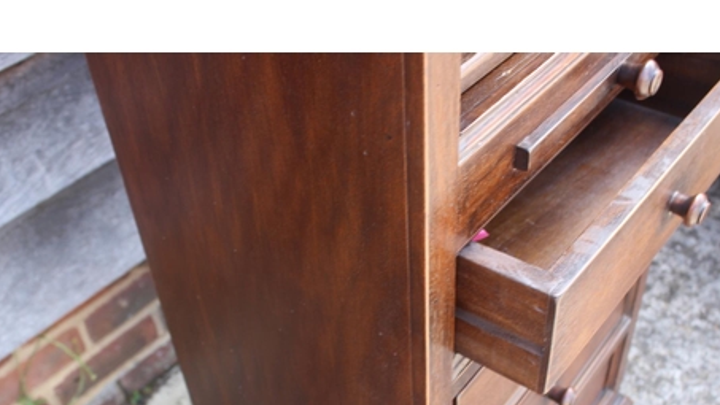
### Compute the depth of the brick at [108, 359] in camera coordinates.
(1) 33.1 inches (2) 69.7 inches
(2)

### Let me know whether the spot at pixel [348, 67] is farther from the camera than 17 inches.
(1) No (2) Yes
(2)

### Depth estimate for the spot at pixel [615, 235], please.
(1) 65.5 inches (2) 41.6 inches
(2)

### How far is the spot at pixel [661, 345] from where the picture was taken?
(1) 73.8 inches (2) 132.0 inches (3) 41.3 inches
(1)

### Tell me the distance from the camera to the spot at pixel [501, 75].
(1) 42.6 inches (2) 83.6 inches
(1)

